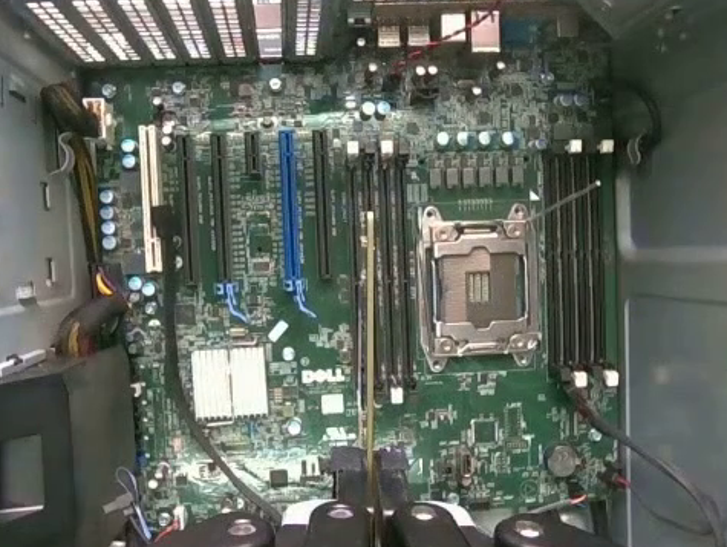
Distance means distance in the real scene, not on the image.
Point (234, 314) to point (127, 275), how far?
2.8 inches.

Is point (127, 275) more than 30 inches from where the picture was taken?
No.

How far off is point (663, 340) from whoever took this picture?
13.9 inches.

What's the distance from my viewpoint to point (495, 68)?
14.9 inches.

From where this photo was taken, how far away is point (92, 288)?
13.6 inches.

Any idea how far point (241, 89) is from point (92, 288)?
5.8 inches.

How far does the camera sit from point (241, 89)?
14.3 inches.

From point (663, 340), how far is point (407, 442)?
6.4 inches.

